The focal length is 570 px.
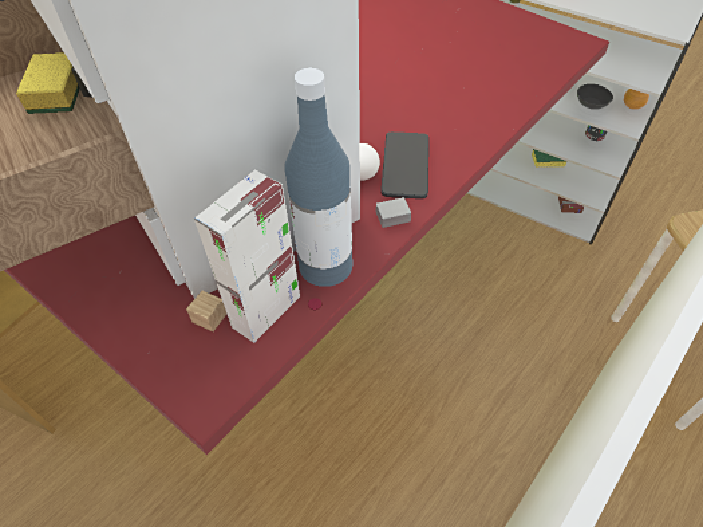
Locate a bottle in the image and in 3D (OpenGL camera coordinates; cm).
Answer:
[319,188], at (-3.6, 8.4, -64.2)

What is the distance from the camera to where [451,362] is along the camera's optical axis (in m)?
1.733

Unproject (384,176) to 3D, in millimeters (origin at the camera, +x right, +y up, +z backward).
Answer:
(54, 139, -911)

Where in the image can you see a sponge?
[48, 85]

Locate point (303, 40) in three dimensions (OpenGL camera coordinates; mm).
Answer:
(-50, 231, -602)

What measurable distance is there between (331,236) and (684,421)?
1362 millimetres

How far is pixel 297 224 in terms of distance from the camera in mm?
706

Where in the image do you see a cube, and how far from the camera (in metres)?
(206, 310), 0.725 metres

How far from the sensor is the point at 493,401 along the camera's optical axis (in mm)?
1648

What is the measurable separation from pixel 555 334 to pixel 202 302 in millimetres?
1363

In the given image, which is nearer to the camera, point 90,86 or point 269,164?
point 90,86

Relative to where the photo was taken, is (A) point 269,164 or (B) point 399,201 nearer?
(A) point 269,164

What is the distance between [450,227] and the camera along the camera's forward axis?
2086mm

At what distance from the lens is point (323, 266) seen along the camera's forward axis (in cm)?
75.0

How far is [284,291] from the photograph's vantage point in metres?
0.733

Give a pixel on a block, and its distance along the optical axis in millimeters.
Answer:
[393,212], 844 millimeters

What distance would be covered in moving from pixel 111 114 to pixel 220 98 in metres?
0.257

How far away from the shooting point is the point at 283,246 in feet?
2.219

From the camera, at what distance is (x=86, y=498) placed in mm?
1504

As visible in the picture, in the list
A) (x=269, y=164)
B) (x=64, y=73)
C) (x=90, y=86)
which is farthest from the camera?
(x=64, y=73)

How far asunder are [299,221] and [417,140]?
1.170 feet
